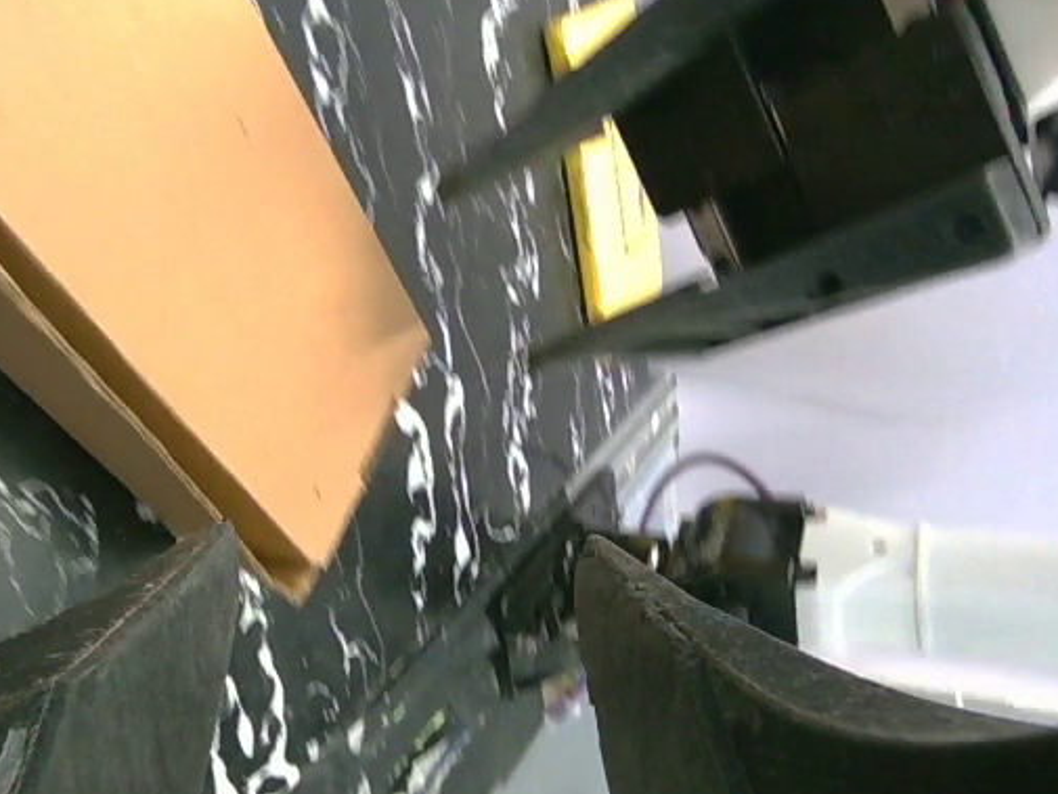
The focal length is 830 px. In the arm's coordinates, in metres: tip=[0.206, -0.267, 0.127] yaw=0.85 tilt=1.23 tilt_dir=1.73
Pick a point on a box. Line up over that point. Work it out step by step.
Box: pixel (61, 126)
Where the gripper would land: (14, 507)
Offset right in the image ≈ -0.024 m, after correcting for the viewing angle (in raw pixels, the point is right of the landing spot)
Offset up in the image ≈ 0.079 m
Image right, in the arm's axes = (cos(yaw), sin(yaw)) = (cos(0.85), sin(0.85)) = (0.660, 0.751)
Image up, in the arm's axes = (-sin(yaw), cos(yaw)) = (-0.751, 0.660)
Move = offset right · image right + offset up · image up = -0.024 · (0.660, 0.751) + 0.079 · (-0.751, 0.660) = (-0.075, 0.034) m
Target = tip + move = (0.206, -0.267) + (-0.075, 0.034) = (0.131, -0.233) m
Distance to move = √((-0.075)² + 0.034²) = 0.082 m
Lined up already (within 0.02 m)? 0.082 ≥ 0.02, so no
